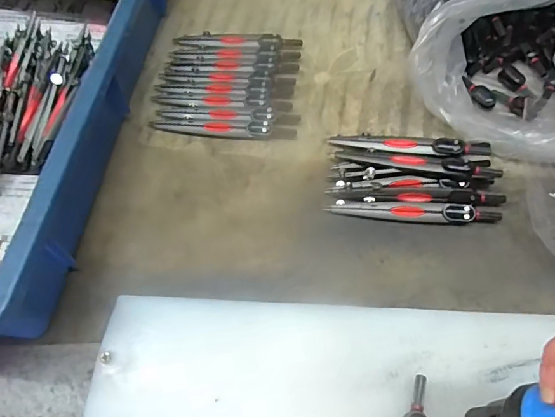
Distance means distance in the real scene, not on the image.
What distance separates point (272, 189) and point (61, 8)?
0.33m

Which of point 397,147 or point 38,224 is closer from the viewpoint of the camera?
point 38,224

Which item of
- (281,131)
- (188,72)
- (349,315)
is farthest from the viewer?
(188,72)

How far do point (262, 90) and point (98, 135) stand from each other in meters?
0.15

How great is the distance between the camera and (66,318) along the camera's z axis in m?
0.31

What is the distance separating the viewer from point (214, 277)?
318 mm

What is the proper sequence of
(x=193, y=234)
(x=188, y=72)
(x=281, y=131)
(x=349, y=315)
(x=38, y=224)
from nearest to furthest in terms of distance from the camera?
1. (x=38, y=224)
2. (x=349, y=315)
3. (x=193, y=234)
4. (x=281, y=131)
5. (x=188, y=72)

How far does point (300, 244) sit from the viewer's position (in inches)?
13.02

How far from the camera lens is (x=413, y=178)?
34.2 centimetres

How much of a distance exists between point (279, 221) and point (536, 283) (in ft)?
0.63

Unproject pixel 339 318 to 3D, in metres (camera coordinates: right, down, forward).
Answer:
(0.043, 0.075, 0.295)

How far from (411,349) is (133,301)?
0.19m

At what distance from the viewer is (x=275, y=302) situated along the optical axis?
30.4cm

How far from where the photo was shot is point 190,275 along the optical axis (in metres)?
0.32

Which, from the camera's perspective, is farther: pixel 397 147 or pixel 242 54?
pixel 242 54

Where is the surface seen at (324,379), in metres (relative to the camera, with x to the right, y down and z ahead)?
(0.030, 0.109, 0.274)

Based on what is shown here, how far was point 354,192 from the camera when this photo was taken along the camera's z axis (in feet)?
1.12

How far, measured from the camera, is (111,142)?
0.37 m

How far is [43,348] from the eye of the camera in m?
0.30

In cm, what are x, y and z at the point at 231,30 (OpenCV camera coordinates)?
(-4.9, -19.0, 45.7)

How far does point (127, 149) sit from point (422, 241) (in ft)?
0.85

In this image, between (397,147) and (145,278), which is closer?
(145,278)

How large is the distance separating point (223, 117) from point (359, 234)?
0.534ft
